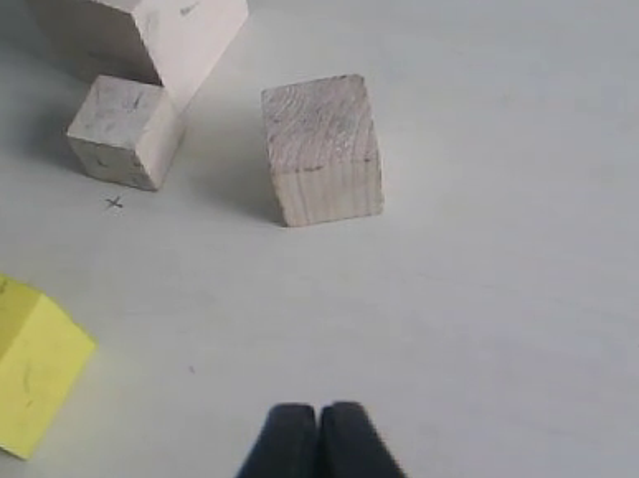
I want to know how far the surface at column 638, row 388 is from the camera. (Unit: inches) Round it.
approximately 14 inches
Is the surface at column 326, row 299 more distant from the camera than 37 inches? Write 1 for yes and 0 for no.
0
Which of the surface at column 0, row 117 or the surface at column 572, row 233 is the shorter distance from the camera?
the surface at column 572, row 233
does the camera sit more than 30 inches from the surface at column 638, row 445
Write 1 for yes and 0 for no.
0
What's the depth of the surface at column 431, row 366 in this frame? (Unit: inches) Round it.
approximately 14 inches
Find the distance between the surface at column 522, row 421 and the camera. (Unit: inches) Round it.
approximately 14 inches
